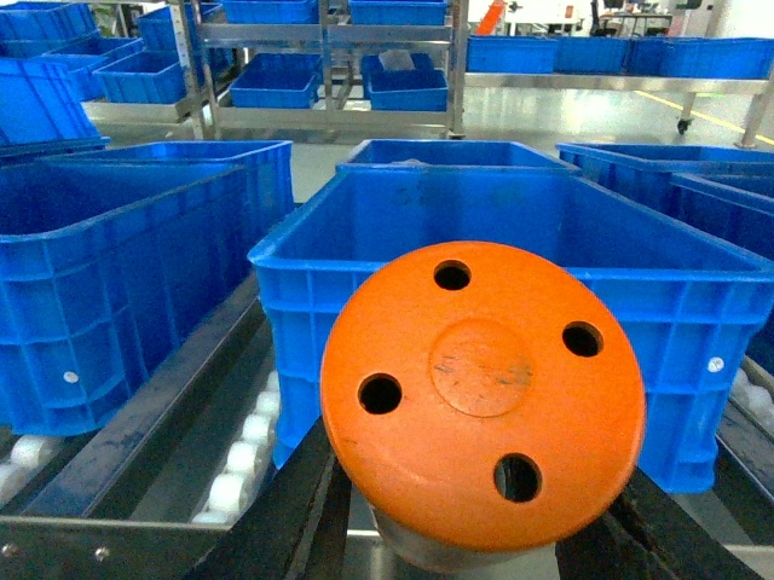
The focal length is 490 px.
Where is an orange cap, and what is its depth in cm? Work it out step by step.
Position in the image: (481, 395)
Edge pixels: (335, 323), (632, 472)
Span in pixels = √((632 − 335)² + (472 − 323)²) = 332 px
True span ≈ 4.6 cm
Depth = focal length × true span / span in pixels = 490 × 4.6 / 332 = 6.8 cm
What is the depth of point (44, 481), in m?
0.362
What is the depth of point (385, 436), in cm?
6.4
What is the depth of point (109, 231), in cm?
37.2
